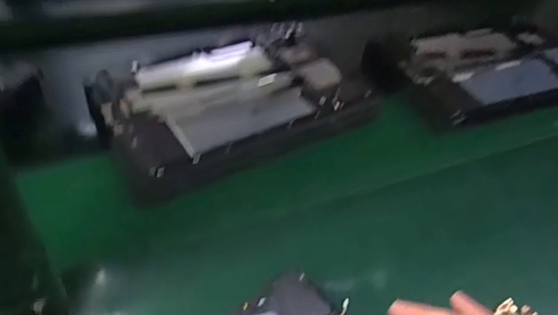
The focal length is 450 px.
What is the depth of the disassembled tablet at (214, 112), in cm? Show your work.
Edges: (117, 166), (361, 72)
Actual size ≈ 24.6 cm
Apparent size = √((361 - 117)² + (166 - 72)²) = 261 px
Distance from the camera = focal length · actual size / apparent size = 450 · 24.6 / 261 = 42.4 cm
